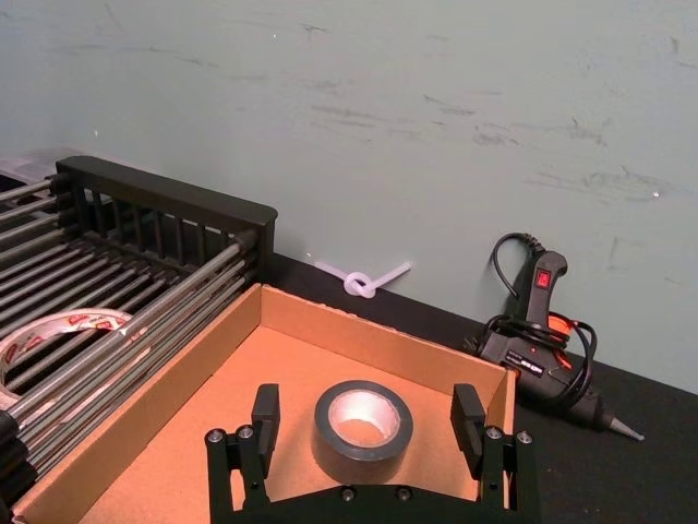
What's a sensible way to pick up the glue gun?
By the handle, away from the nozzle.
is the point at x=116, y=84 more distant from the lens than the black glue gun at x=538, y=329
Write 1 for yes and 0 for no.
1
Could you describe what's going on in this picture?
A black two-fingered gripper is poised over an open cardboard tray with a roll of grey tape inside. To the left is a black rack with metal rods and another roll of tape on it, and to the right a black glue gun with its cord wrapped around it lies on a dark surface. A pale strip tied in a knot rests near a scuffed grey-blue wall.
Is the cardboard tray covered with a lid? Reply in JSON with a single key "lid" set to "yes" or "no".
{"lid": "no"}
Quick one: depth of the silver tape at x=362, y=420, in centimeters?
28.6
